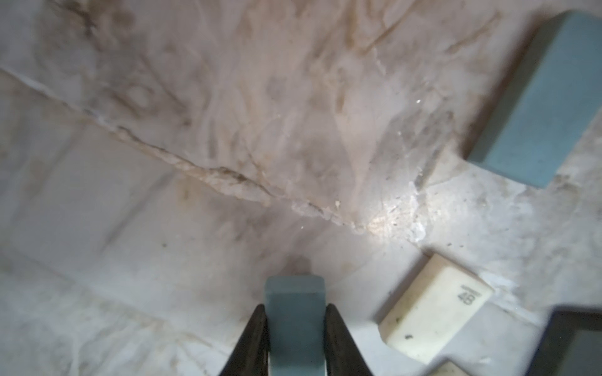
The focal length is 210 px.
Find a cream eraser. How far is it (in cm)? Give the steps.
Position in the image: (446, 294)
Opposite edges: (402, 352), (465, 270)
Apparent span = sqrt((465 - 402)^2 + (352 - 270)^2) = 103 px
Real span ≈ 4.3 cm
Distance from the camera = focal length * real span / apparent span = 210 * 4.3 / 103 = 8.8 cm
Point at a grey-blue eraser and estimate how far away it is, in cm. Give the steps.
Position in the image: (295, 294)
Opposite edges: (267, 325), (324, 325)
Apparent span = 324 - 267 = 57 px
Real span ≈ 2.2 cm
Distance from the camera = focal length * real span / apparent span = 210 * 2.2 / 57 = 8.1 cm
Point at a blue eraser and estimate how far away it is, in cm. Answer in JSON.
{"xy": [544, 112], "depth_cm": 6.6}
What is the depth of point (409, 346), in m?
0.092
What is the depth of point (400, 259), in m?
0.092
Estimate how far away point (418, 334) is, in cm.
9.0
